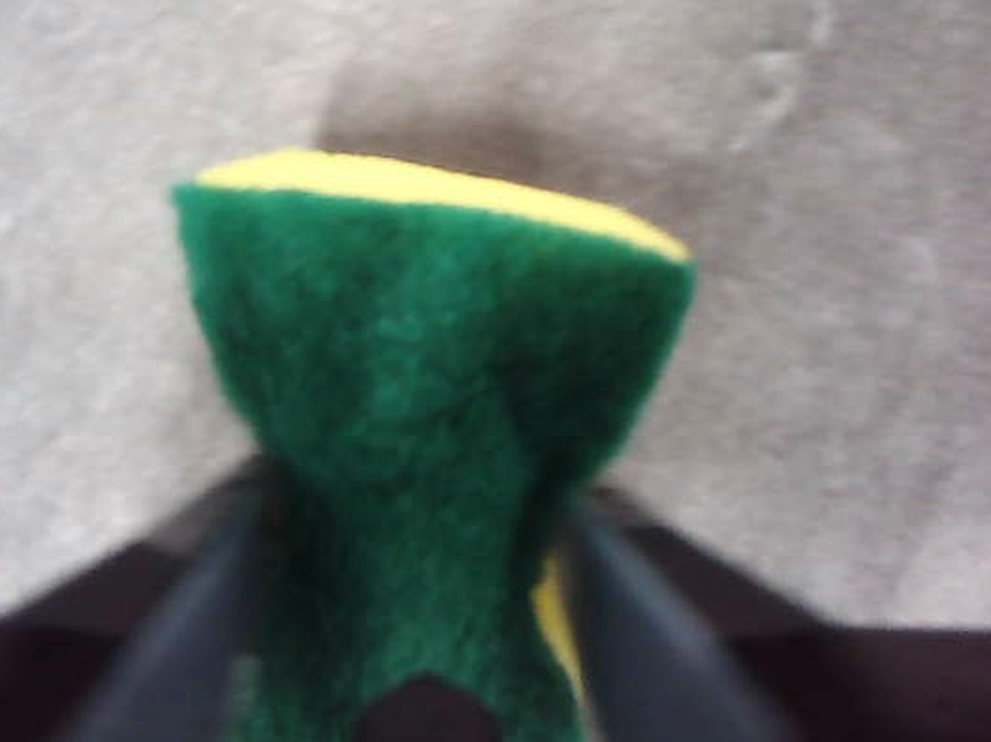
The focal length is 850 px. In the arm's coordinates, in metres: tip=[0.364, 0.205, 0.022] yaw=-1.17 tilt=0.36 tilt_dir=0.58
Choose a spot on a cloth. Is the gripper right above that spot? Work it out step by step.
Cloth: pixel (435, 359)
Going straight down, the gripper lands at: (411, 461)
Offset right in the picture: about 0.004 m
Offset up in the picture: about 0.018 m
Picture right, in the arm's axes = (cos(yaw), sin(yaw)) = (cos(-1.17), sin(-1.17)) = (0.390, -0.921)
Picture up, in the arm's axes = (-sin(yaw), cos(yaw)) = (0.921, 0.390)
Move = offset right * picture right + offset up * picture up = 0.004 * (0.390, -0.921) + 0.018 * (0.921, 0.390) = (0.018, 0.003) m
Target = tip + move = (0.364, 0.205) + (0.018, 0.003) = (0.382, 0.208) m
Distance to move = sqrt(0.018^2 + 0.003^2) = 0.018 m
Lined up (within 0.02 m)? 0.018 < 0.02, so yes
